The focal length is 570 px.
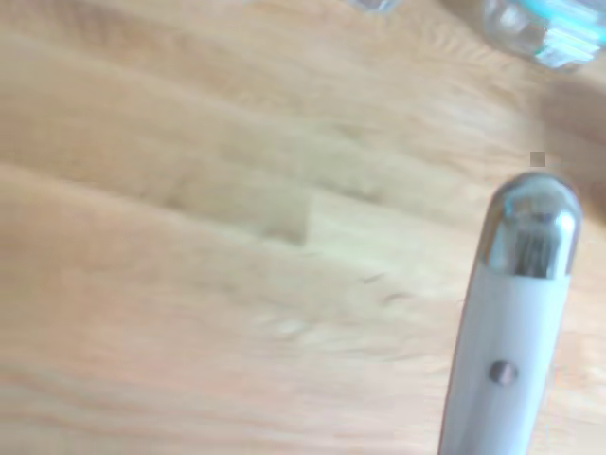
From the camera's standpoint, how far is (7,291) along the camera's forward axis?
0.28m

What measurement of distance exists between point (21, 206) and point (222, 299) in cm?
11.4

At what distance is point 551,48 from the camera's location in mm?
533

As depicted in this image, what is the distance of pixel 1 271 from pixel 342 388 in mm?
185

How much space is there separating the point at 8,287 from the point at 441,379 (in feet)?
0.80

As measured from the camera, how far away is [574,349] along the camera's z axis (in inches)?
15.72

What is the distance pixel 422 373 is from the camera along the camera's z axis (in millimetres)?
341

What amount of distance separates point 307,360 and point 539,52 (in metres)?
0.39

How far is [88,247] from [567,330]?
322 millimetres

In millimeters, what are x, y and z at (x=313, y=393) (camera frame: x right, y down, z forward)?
(2, 89, 311)

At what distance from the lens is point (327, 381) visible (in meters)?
0.32

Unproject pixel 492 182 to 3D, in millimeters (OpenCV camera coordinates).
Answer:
(143, -38, 447)

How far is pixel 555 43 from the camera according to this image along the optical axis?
0.53 m

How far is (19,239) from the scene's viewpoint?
28.7cm

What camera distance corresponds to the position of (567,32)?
1.723 ft

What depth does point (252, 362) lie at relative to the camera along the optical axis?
1.003 feet

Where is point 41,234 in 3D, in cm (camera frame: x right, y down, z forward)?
(-13.8, 0.2, 29.3)
